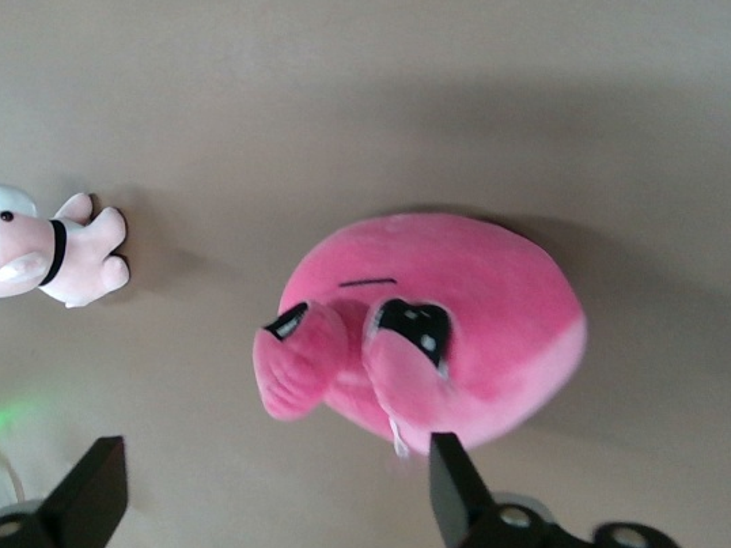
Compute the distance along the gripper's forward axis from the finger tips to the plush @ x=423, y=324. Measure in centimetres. 8.6
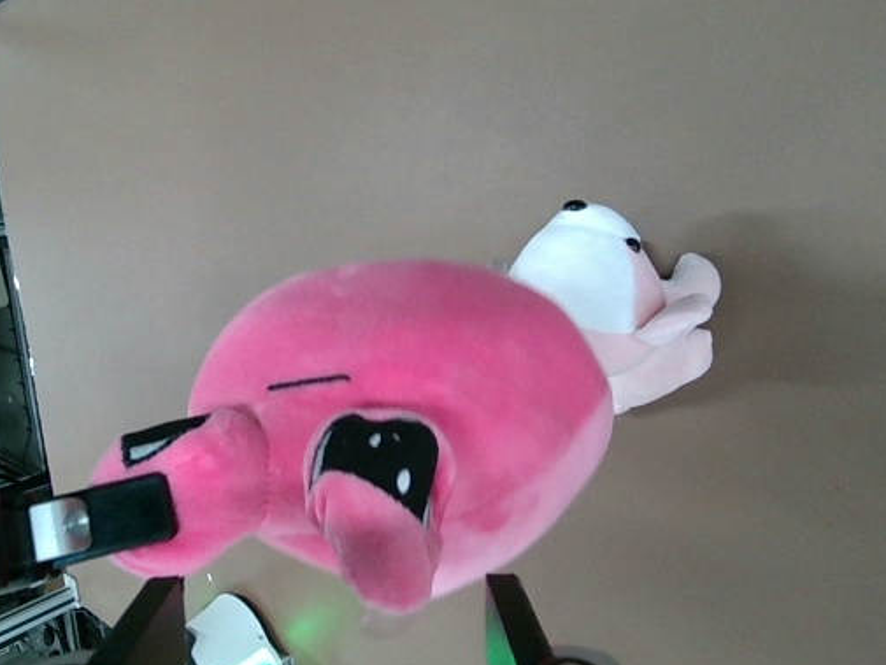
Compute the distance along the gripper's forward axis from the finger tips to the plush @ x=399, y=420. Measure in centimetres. 2.1
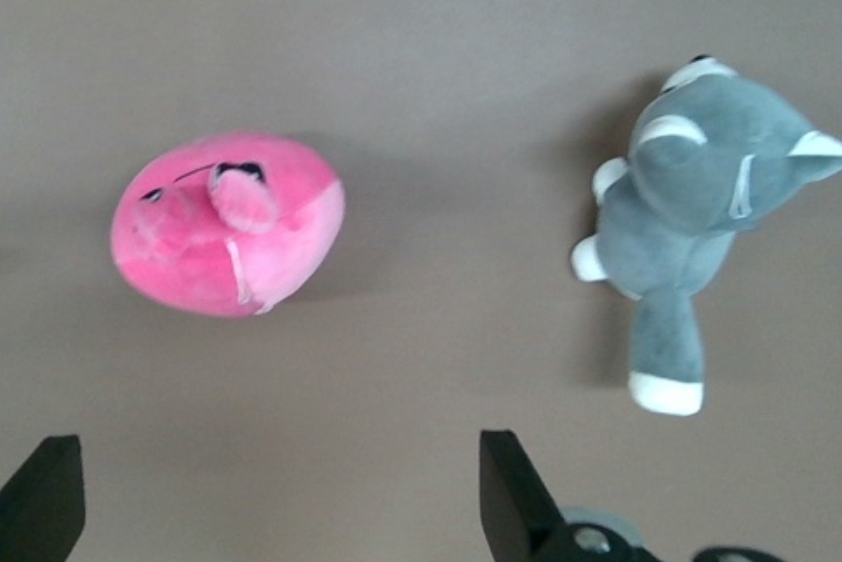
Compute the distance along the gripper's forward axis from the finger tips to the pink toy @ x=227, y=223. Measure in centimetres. 29.6
